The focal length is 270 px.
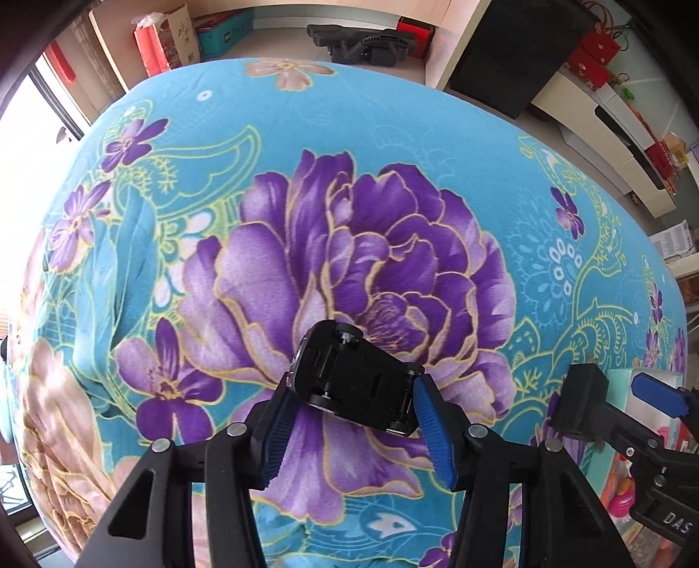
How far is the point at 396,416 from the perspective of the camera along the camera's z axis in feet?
0.361

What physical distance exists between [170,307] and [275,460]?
3.89 inches

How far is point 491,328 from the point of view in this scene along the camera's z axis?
144 mm

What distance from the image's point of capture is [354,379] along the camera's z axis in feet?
0.335

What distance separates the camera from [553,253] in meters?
0.156

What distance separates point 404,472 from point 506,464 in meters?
0.088

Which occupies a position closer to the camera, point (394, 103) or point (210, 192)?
point (210, 192)

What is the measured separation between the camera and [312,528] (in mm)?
111

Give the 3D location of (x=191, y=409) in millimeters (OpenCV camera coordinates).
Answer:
(-84, 53, 113)

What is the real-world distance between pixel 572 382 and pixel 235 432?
0.668ft

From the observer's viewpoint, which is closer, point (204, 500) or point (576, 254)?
point (204, 500)

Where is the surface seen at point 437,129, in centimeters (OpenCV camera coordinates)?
(6.2, -13.2, 16.1)

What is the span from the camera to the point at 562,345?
0.493 feet

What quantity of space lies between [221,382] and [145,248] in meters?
0.091

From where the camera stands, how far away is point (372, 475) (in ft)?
0.401

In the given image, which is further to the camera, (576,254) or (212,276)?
(576,254)

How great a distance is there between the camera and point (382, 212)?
0.472 ft
